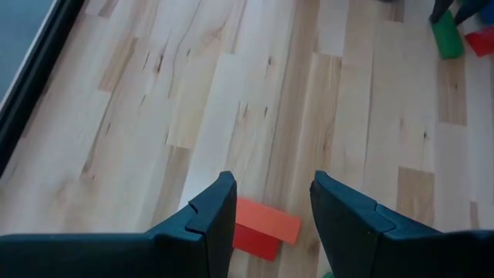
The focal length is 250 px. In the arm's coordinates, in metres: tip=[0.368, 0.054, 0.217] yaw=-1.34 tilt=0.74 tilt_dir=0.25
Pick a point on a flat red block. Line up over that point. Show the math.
Flat red block: pixel (256, 242)
Going straight down, the gripper lands at: (262, 220)
Gap right in the picture ≈ -0.006 m
Gap up in the picture ≈ -0.023 m
Picture right, in the arm's axes = (cos(yaw), sin(yaw)) = (cos(-1.34), sin(-1.34)) = (0.229, -0.973)
Picture up, in the arm's axes = (-sin(yaw), cos(yaw)) = (0.973, 0.229)
Move = gap right × picture right + gap up × picture up = -0.006 × (0.229, -0.973) + (-0.023) × (0.973, 0.229) = (-0.024, 0.001) m
Goal = tip + move = (0.368, 0.054) + (-0.024, 0.001) = (0.344, 0.055) m
Distance to move = √((-0.024)² + 0.001²) = 0.024 m
Lined up before the move (within 0.02 m)? 0.024 ≥ 0.02, so no
